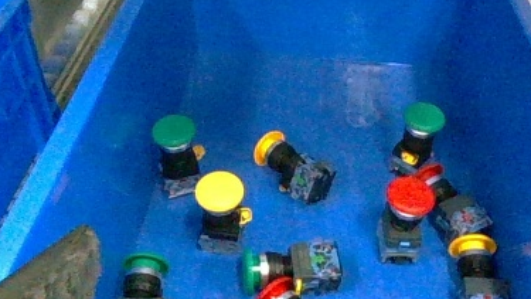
> Is the yellow cap at [217, 193] at a distance of less than 0.56 m from the tips of the gripper fingers?
yes
